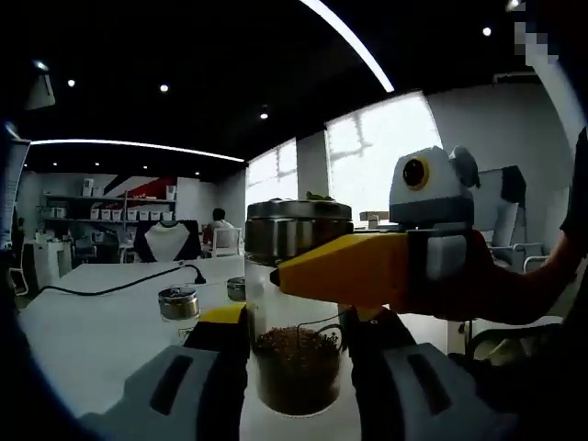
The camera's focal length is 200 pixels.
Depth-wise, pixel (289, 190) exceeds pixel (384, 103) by 1.26 m.
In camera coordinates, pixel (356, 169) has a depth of 2.63 m.
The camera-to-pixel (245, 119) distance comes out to 3.11 m.
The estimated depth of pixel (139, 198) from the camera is 3.47 m.
